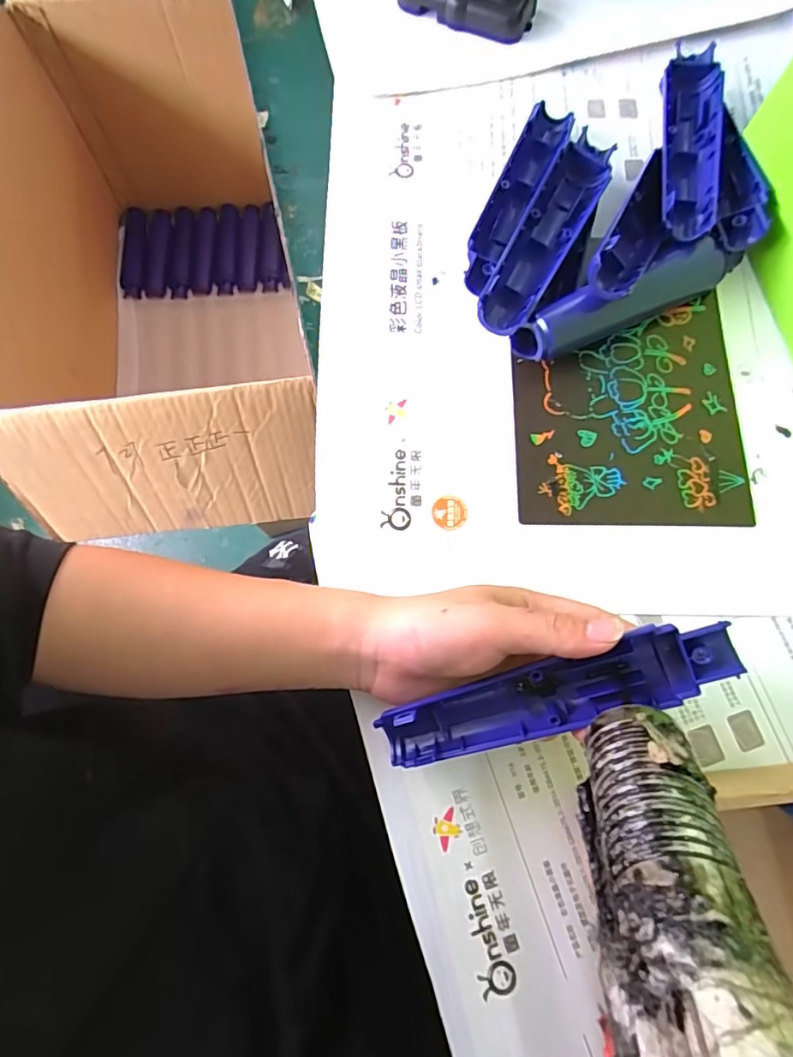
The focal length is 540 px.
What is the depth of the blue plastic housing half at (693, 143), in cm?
38.0
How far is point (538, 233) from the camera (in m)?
0.35
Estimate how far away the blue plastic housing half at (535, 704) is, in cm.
26.2
